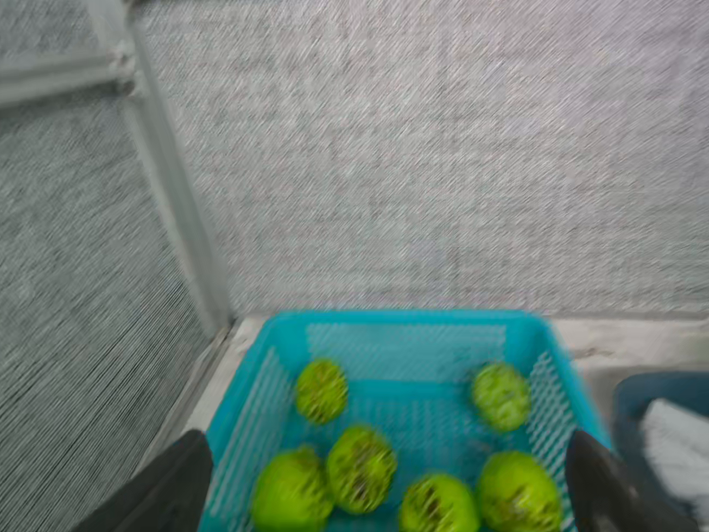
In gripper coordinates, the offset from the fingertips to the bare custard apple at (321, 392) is 0.065m to the left, 0.246m down and 0.238m forward.
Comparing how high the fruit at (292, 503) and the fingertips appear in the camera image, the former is lower.
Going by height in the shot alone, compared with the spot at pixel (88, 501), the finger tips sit higher.
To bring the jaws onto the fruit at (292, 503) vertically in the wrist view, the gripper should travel 0.243m down.
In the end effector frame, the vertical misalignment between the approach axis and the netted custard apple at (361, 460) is 0.237m down.
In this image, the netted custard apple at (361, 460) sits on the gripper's left.
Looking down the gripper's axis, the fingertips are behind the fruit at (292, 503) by 0.123m.
